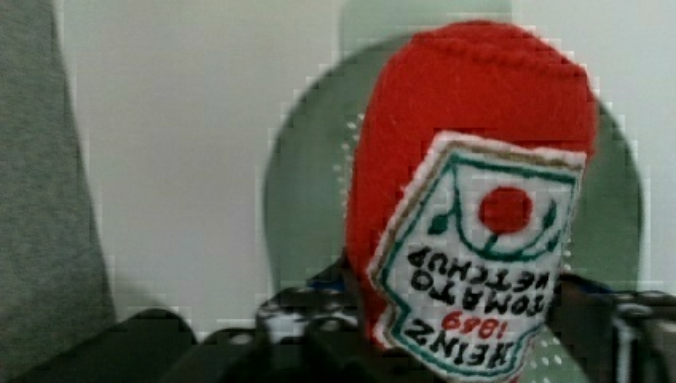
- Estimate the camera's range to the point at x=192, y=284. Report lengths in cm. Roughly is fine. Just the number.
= 26
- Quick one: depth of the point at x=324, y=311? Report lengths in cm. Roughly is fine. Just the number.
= 12
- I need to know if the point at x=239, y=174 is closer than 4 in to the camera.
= no
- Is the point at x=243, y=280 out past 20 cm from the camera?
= yes
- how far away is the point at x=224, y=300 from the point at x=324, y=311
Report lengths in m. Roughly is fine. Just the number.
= 0.16
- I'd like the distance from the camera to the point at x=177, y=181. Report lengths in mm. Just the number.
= 259
